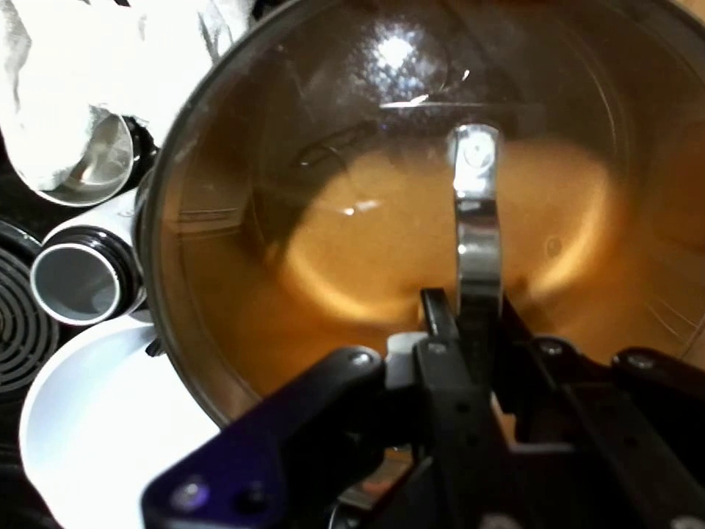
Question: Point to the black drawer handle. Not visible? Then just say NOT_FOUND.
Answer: NOT_FOUND

